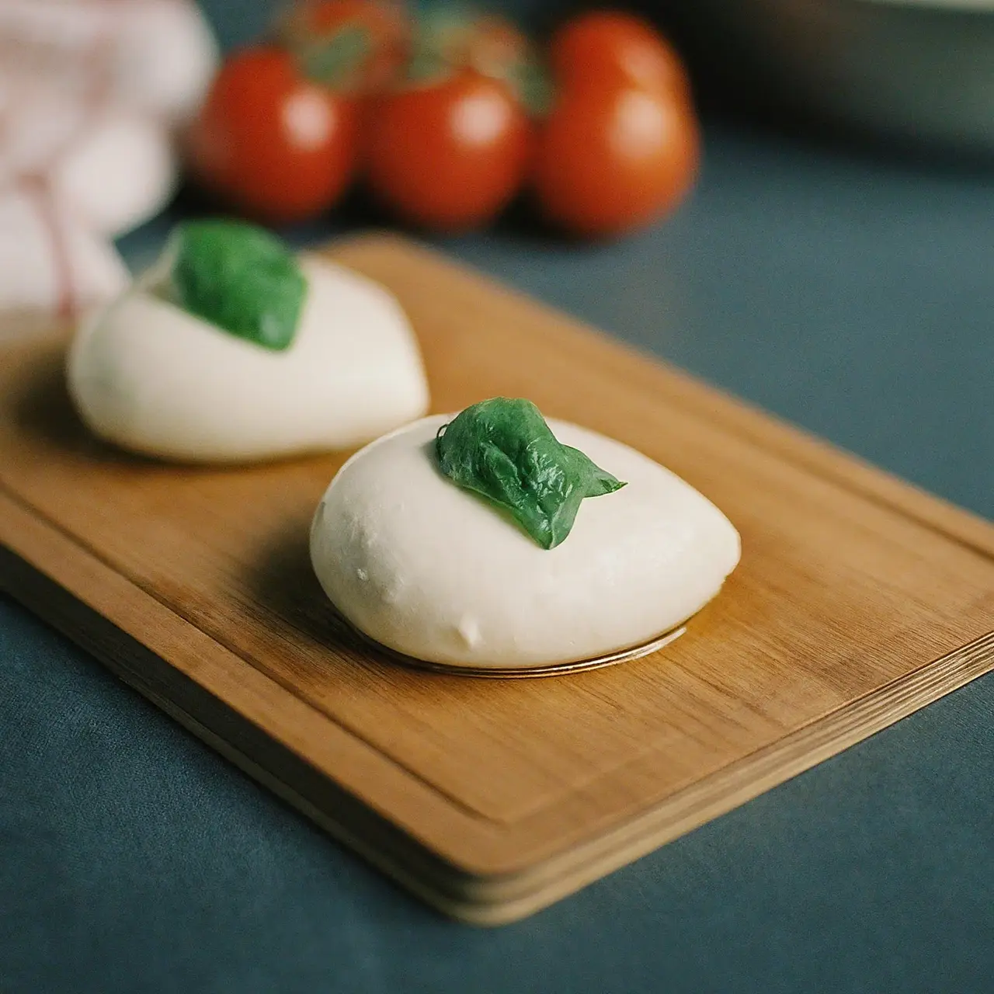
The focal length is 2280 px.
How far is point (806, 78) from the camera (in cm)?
85.4
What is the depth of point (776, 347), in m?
0.711
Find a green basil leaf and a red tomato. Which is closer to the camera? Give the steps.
Green basil leaf: pixel (521, 466), depth ≈ 50.5 cm
Red tomato: pixel (272, 138), depth ≈ 76.8 cm
Depths: 50.5 < 76.8
Closer to the camera: green basil leaf
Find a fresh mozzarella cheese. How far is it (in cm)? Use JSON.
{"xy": [498, 571], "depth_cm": 49.9}
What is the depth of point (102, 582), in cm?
53.3
